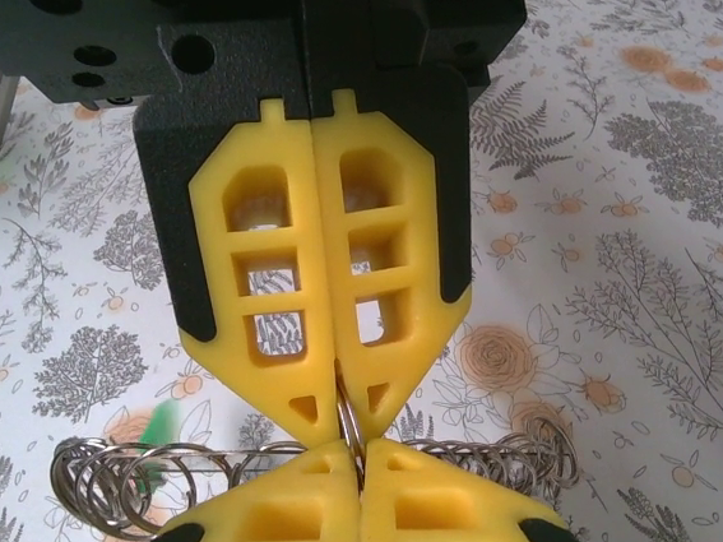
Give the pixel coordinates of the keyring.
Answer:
(94,480)

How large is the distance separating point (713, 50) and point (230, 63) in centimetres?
50.9

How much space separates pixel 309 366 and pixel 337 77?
48 mm

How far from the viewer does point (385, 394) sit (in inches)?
3.62

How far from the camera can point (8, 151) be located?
1.320 feet

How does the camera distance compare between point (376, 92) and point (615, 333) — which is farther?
point (615, 333)

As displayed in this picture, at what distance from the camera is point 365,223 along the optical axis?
83 mm

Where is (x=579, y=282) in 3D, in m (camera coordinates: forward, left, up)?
(0.297, -0.129, -0.007)

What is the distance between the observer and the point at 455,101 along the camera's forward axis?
81 millimetres

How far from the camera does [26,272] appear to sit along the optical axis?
0.323 m

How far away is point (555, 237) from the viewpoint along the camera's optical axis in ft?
1.043

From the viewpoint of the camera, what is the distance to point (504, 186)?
347mm

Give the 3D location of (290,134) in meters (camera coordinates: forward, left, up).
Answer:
(0.077, 0.011, 0.021)

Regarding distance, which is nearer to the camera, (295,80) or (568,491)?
(295,80)

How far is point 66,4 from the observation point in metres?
0.074

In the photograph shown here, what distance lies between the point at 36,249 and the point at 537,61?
0.425 metres

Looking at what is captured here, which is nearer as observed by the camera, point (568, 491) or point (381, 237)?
point (381, 237)

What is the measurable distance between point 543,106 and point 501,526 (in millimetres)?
395
